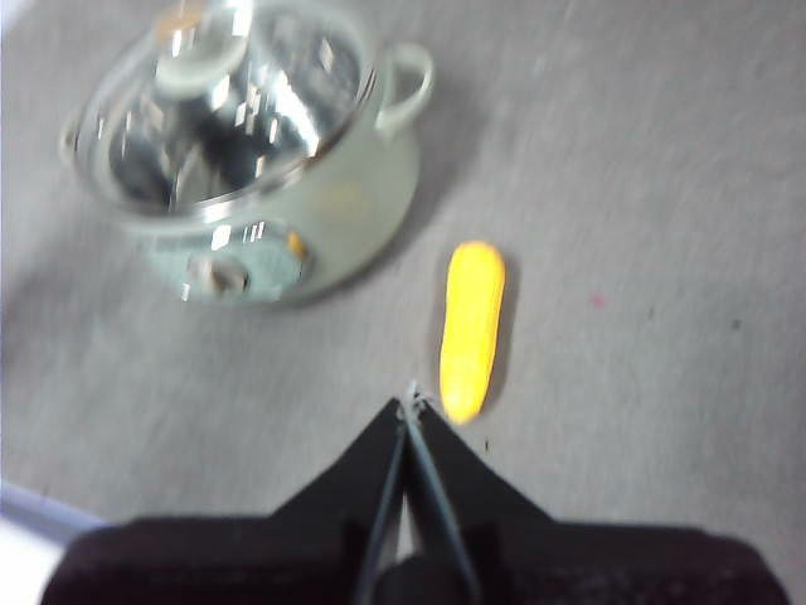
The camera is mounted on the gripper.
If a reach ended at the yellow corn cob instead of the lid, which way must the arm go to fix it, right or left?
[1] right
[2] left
2
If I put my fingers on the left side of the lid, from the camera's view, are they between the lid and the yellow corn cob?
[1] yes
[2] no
2
